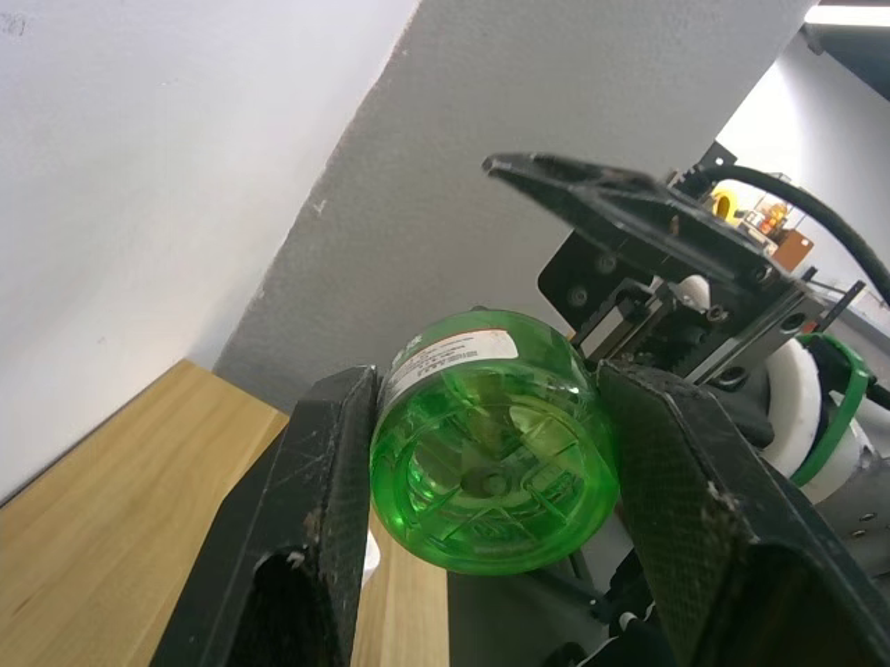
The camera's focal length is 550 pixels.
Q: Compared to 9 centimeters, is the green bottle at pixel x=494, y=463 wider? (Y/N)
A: N.
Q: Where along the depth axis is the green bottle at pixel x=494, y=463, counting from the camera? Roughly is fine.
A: 9 centimeters.
